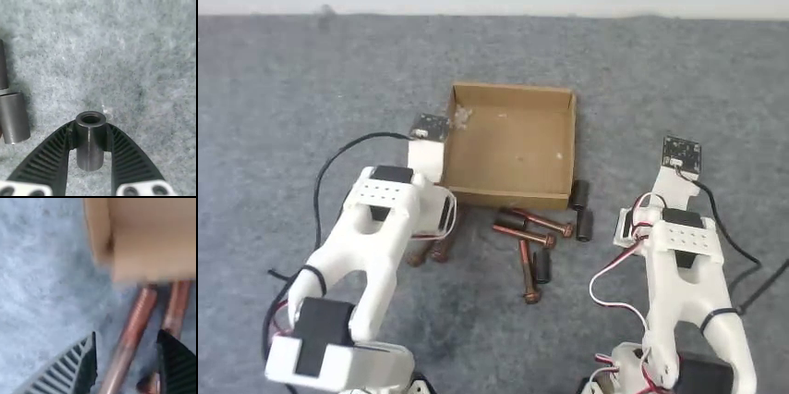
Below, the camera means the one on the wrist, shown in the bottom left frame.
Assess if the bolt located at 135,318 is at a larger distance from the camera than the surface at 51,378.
Yes.
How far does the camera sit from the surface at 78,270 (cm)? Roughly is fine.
13 cm.
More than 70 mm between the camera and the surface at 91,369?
Yes.
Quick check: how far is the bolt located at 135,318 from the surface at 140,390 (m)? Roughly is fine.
0.04 m.
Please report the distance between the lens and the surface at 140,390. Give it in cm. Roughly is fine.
14 cm.
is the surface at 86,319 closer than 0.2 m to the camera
Yes.
